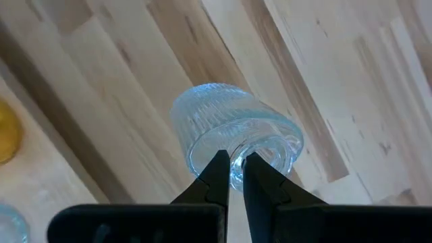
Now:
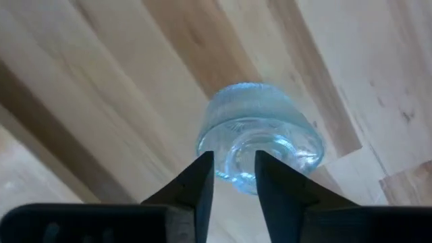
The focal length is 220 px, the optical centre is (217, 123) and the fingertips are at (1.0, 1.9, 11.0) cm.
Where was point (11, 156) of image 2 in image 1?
[52, 168]
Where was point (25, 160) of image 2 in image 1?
[64, 172]
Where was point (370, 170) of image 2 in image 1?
[357, 195]
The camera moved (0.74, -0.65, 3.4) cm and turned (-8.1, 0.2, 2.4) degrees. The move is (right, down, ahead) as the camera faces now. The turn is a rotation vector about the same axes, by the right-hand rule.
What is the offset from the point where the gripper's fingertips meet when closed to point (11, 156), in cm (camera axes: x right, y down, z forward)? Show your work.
Same point in image 1: (52, 168)
Lens distortion: small
Corrected for the turn = (52, 168) rotated by (8.1, -0.2, -2.4) degrees = (56, 143)
Parallax in x = 56 - 11 = 45 px
Pixels from centre = 56 - 217 = -161 px
Depth = (focal length * move right - pixels from centre * move ahead) / parallax = (220 * 0.74 - (-161) * 3.4) / 45 = (162.8 - (-547.4)) / 45 = 710.2 / 45 = 15.8 cm
Right of the camera: about -15.1 cm
Down from the camera: about 2.4 cm
From the fingertips = (right, down, depth) - fingertips = (-15.1, 2.4, 15.8) - (1.0, 1.9, 11.0) = (-16.1, 0.5, 4.8) cm
Between the fingers? no
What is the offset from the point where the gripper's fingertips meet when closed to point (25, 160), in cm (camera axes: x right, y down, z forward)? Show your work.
Same point in image 1: (64, 172)
Lens distortion: small
Corrected for the turn = (64, 172) rotated by (8.1, -0.2, -2.4) degrees = (68, 146)
Parallax in x = 68 - 25 = 43 px
Pixels from centre = 68 - 217 = -149 px
Depth = (focal length * move right - pixels from centre * move ahead) / parallax = (220 * 0.74 - (-149) * 3.4) / 43 = (162.8 - (-506.6)) / 43 = 669.4 / 43 = 15.6 cm
Right of the camera: about -13.8 cm
Down from the camera: about 2.7 cm
From the fingertips = (right, down, depth) - fingertips = (-13.8, 2.7, 15.6) - (1.0, 1.9, 11.0) = (-14.8, 0.8, 4.6) cm
Between the fingers? no
